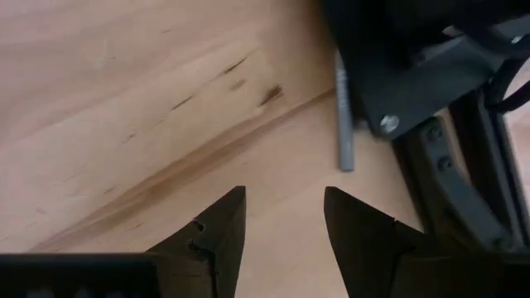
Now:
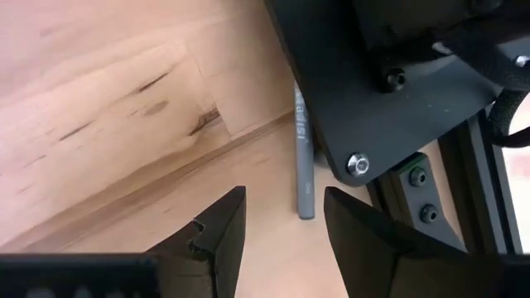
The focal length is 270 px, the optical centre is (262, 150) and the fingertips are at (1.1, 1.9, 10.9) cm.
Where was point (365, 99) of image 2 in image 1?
[393, 73]
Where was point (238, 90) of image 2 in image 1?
[297, 71]
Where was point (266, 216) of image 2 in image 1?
[312, 169]
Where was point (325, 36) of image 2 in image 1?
[362, 26]
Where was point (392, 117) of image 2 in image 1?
[413, 86]
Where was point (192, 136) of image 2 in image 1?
[262, 106]
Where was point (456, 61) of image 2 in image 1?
[461, 43]
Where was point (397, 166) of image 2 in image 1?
[419, 126]
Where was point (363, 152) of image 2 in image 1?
[392, 113]
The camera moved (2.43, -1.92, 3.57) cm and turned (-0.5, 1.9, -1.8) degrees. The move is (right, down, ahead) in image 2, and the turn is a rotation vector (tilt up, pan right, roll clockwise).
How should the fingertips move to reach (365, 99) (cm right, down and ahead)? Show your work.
Match in image 1: (393, 73)
Lens distortion: small
Corrected for the turn = (393, 73) rotated by (0.5, -1.9, 1.8) degrees = (385, 76)
Shift in y = 76 - 99 = -23 px
Pixels from centre = 76 - 150 = -74 px
Depth = (focal length · move down - pixels from centre · move ahead) / shift = (270 · (-1.92) - (-74) · 3.57) / (-23) = (-518.4 - (-264.18)) / (-23) = -254.22 / (-23) = 11.1 cm
Right of the camera = (x - centre x) · depth / focal length = (365 - 262) · 11.1 / 270 = 4.2 cm
Down from the camera = (y - centre y) · depth / focal length = (99 - 150) · 11.1 / 270 = -2.1 cm
From the fingertips = (right, down, depth) - fingertips = (4.2, -2.1, 11.1) - (1.1, 1.9, 10.9) = (3.1, -4.0, 0.2) cm
Between the fingers? no
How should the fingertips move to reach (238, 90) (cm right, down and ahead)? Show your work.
Match in image 1: (297, 71)
Lens distortion: small
Corrected for the turn = (297, 71) rotated by (0.5, -1.9, 1.8) degrees = (291, 70)
Shift in x = 291 - 238 = 53 px
Pixels from centre = 291 - 262 = 29 px
Depth = (focal length · move right - pixels from centre · move ahead) / shift = (270 · 2.43 - 29 · 3.57) / 53 = (656.1 - 103.53) / 53 = 552.57 / 53 = 10.4 cm
Right of the camera = (x - centre x) · depth / focal length = (238 - 262) · 10.4 / 270 = -0.9 cm
Down from the camera = (y - centre y) · depth / focal length = (90 - 150) · 10.4 / 270 = -2.3 cm
From the fingertips = (right, down, depth) - fingertips = (-0.9, -2.3, 10.4) - (1.1, 1.9, 10.9) = (-2.0, -4.2, -0.5) cm
Between the fingers? no
